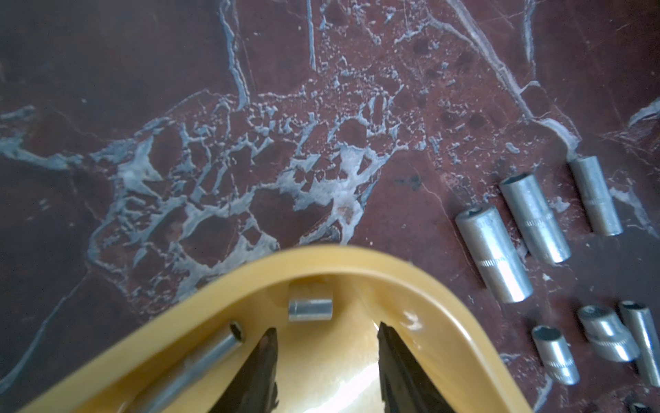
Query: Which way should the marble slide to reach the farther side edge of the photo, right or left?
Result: Right.
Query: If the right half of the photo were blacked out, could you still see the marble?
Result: Yes.
